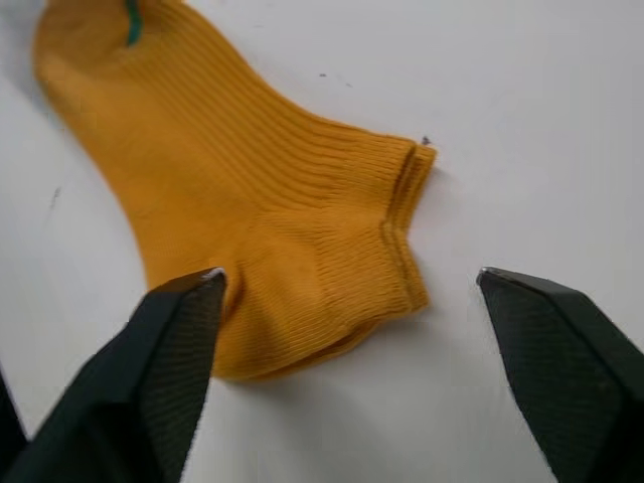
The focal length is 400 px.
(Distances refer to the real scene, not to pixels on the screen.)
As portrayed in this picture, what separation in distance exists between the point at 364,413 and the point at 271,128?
100mm

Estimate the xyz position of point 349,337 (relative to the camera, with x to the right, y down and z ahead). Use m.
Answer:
(0.007, 0.026, 0.105)

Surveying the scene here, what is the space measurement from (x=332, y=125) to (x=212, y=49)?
0.076 meters

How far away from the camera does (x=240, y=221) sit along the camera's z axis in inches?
5.07

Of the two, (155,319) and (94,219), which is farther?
(94,219)

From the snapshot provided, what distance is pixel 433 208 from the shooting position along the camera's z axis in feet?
0.403

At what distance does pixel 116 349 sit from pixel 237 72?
13.1 centimetres

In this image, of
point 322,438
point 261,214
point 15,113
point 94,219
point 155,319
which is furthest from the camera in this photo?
point 15,113

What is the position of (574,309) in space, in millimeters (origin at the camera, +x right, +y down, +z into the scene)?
(45, 12, 69)

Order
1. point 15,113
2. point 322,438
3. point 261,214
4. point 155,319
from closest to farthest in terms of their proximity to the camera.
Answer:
point 155,319 → point 322,438 → point 261,214 → point 15,113

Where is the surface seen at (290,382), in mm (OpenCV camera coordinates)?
(-9, 39, 108)

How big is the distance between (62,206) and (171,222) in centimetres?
5.8

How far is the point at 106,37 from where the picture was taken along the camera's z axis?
0.638 feet

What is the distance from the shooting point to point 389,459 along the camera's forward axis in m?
0.098

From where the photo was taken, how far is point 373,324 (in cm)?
10.3

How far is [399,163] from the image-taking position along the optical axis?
0.117 m

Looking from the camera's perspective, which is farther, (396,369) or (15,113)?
(15,113)

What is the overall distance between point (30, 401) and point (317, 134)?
12.7 cm

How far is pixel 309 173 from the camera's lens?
0.127m

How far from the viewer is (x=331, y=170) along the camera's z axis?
124 mm

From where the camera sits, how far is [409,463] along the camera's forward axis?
0.096 m

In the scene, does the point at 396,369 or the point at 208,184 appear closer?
the point at 396,369

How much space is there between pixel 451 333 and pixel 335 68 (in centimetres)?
11.6
